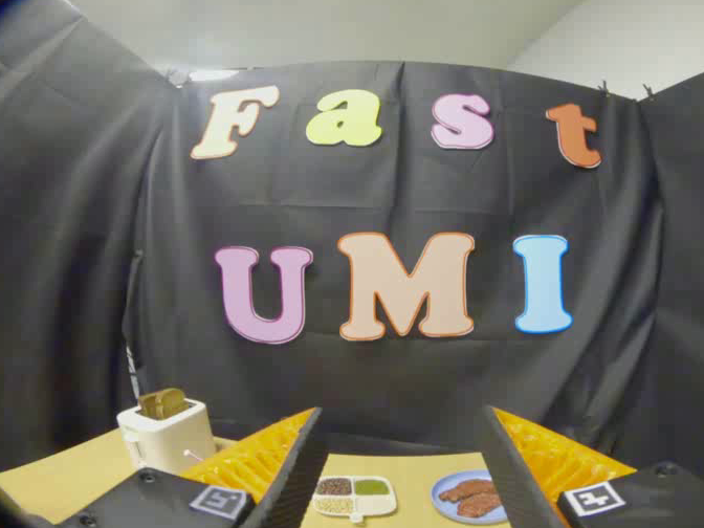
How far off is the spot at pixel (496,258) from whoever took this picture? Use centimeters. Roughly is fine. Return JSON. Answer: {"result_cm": 83}
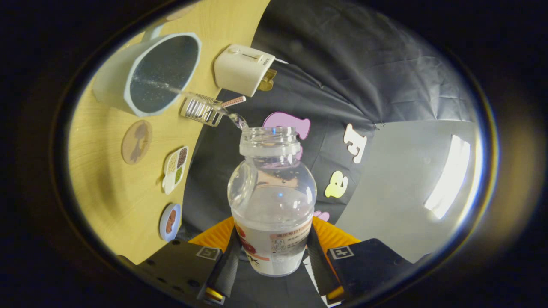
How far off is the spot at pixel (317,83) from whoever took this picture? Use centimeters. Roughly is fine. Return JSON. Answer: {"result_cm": 84}
